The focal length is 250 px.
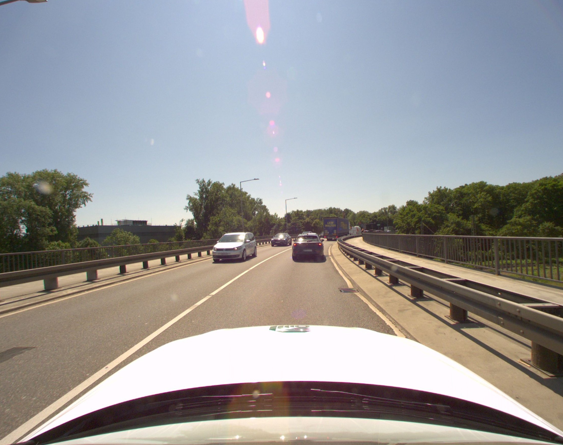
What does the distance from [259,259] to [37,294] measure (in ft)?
31.2

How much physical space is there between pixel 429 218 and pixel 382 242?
229 ft

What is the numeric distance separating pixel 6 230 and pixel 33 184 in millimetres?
15608

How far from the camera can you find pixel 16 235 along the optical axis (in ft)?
239

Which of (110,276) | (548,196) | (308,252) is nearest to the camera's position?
(110,276)

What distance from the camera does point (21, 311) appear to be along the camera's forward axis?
17.0 feet

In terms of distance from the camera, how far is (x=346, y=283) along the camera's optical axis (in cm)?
694

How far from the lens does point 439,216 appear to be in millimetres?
78414

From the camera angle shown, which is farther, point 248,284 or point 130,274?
point 130,274

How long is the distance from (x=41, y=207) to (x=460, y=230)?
127661mm

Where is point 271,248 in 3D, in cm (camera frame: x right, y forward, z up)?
(-92, 2401, -254)

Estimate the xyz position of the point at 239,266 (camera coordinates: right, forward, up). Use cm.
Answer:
(-193, 1134, -202)

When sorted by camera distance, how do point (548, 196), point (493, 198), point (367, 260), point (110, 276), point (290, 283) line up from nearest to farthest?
point (290, 283) → point (367, 260) → point (110, 276) → point (548, 196) → point (493, 198)

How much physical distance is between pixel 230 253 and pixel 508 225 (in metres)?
76.3

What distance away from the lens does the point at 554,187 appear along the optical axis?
6701cm

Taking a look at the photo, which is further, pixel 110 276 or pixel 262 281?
pixel 110 276

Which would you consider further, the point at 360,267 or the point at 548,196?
the point at 548,196

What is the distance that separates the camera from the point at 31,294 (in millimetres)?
6270

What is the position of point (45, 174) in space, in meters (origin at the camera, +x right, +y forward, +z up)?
(-74.72, 79.97, 14.84)

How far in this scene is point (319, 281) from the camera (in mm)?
7516

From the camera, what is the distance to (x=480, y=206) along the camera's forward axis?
78052 millimetres

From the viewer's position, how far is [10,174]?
80262mm

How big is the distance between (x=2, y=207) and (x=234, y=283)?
97.4 m
